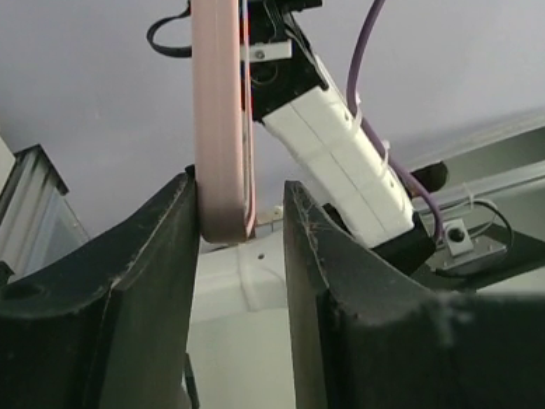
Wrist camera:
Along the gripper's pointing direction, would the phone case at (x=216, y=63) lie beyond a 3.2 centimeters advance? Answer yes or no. No
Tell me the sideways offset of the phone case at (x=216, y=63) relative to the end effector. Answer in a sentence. Measured left/right from the fingertips, the phone case at (x=216, y=63) sits 0.6 centimeters left.
